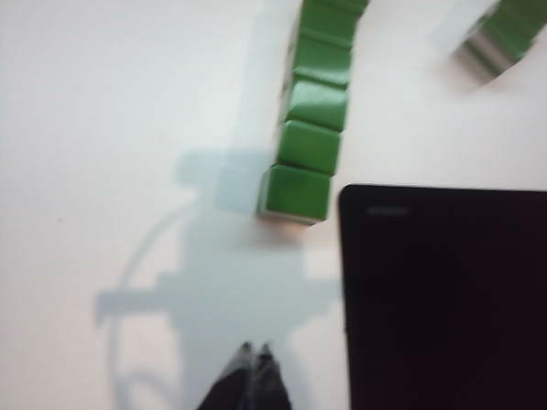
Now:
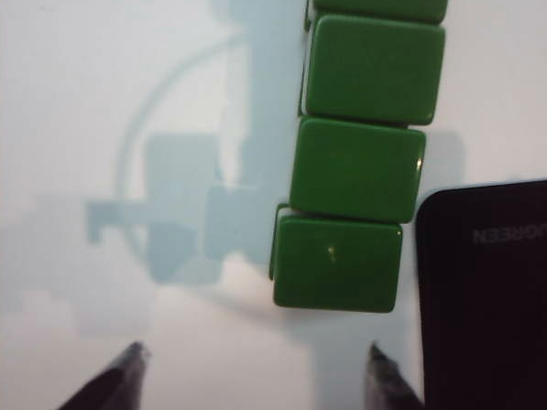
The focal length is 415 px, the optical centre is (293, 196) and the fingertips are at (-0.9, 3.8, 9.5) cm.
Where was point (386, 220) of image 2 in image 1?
[322, 171]
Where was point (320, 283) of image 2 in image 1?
[289, 199]
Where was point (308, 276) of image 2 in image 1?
[283, 195]
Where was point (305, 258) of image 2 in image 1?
[283, 185]
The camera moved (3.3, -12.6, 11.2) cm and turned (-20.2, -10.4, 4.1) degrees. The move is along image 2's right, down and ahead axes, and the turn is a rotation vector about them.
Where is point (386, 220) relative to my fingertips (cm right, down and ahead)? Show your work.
Same point in image 1: (322, 171)
Lens distortion: small
With the camera's turn undone = (322, 171) rotated by (20.2, 10.4, -4.1) degrees = (399, 5)
Disparity in y = 5 - 220 = -215 px
Pixels from centre = 5 - 196 = -191 px
Depth = (focal length * move down - pixels from centre * move ahead) / disparity = (415 * (-12.6) - (-191) * 11.2) / (-215) = (-5229 - (-2139.2)) / (-215) = -3089.8 / (-215) = 14.4 cm
Right of the camera = (x - centre x) * depth / focal length = (386 - 293) * 14.4 / 415 = 3.2 cm
Down from the camera = (y - centre y) * depth / focal length = (220 - 196) * 14.4 / 415 = 0.8 cm
From the fingertips = (right, down, depth) - fingertips = (3.2, 0.8, 14.4) - (-0.9, 3.8, 9.5) = (4.1, -3.0, 4.9) cm
Is that point where the fingertips would close? no
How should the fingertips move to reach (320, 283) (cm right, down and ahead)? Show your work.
Same point in image 1: (289, 199)
Lens distortion: small
With the camera's turn undone = (289, 199) rotated by (20.2, 10.4, -4.1) degrees = (363, 43)
Disparity in y = 43 - 283 = -240 px
Pixels from centre = 43 - 196 = -153 px
Depth = (focal length * move down - pixels from centre * move ahead) / disparity = (415 * (-12.6) - (-153) * 11.2) / (-240) = (-5229 - (-1713.6)) / (-240) = -3515.4 / (-240) = 14.6 cm
Right of the camera = (x - centre x) * depth / focal length = (320 - 293) * 14.6 / 415 = 0.9 cm
Down from the camera = (y - centre y) * depth / focal length = (283 - 196) * 14.6 / 415 = 3.1 cm
From the fingertips = (right, down, depth) - fingertips = (0.9, 3.1, 14.6) - (-0.9, 3.8, 9.5) = (1.8, -0.7, 5.1) cm
Is that point where the fingertips would close? no
